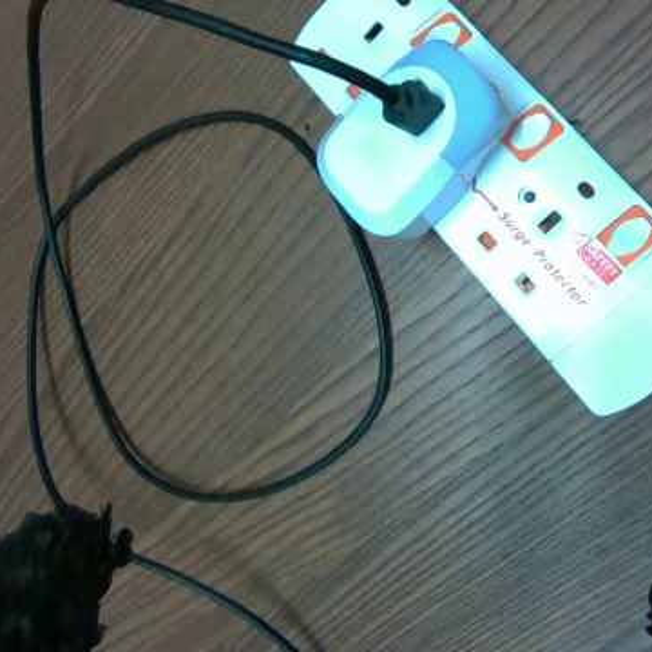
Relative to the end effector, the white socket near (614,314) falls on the right.
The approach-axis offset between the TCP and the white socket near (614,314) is 12.7 centimetres.
